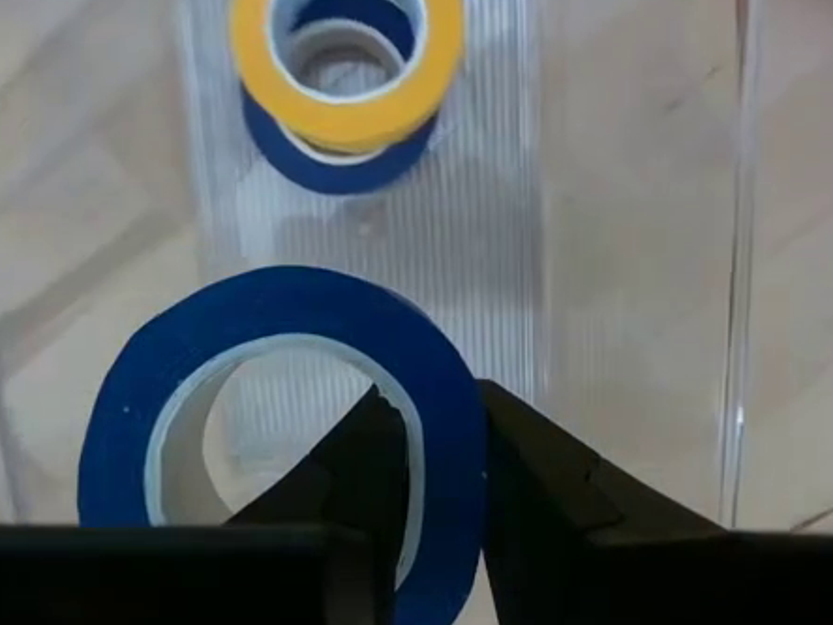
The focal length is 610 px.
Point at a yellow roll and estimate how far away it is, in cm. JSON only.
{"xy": [355, 124], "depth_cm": 16.4}
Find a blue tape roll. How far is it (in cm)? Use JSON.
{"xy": [342, 4], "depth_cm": 17.8}
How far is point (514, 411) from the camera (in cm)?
9.0
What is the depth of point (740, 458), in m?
0.24
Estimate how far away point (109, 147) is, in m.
0.22
